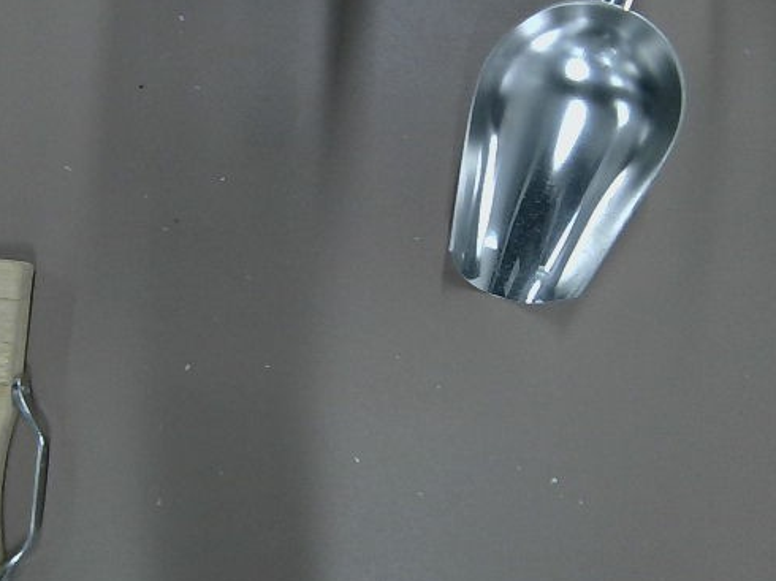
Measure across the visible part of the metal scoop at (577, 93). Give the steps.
Physical span ≈ 9.6 cm
Endpoints: (482, 69), (680, 119)
Span in the image = √((680 - 482)² + (119 - 69)²) = 204 px
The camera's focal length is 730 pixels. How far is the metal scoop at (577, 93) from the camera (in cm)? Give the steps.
Distance from the camera = focal length × physical span / span in the image = 730 × 9.6 / 204 = 34.4 cm
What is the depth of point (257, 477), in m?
0.390
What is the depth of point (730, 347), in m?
0.378
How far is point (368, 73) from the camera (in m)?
0.394
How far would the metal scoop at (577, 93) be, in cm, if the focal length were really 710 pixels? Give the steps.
Distance from the camera = focal length × physical span / span in the image = 710 × 9.6 / 204 = 33.4 cm
